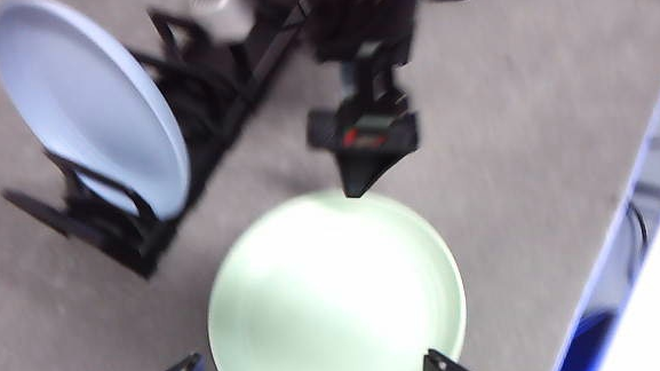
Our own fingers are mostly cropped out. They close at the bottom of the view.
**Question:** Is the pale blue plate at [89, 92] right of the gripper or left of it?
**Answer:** left

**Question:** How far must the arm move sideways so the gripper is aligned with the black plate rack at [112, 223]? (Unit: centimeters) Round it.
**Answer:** left by 19

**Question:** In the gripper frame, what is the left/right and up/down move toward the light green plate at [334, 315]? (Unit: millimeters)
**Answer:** right by 17 / down by 115

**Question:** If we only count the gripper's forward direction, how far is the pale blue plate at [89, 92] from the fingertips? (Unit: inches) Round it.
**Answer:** 13

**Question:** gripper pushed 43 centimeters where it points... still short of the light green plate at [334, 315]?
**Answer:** no

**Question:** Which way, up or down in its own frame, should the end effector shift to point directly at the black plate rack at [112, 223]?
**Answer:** down

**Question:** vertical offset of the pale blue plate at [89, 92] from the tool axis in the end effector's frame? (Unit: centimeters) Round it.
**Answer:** up by 5

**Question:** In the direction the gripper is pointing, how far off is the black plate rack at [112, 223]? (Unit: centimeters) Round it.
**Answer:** 35

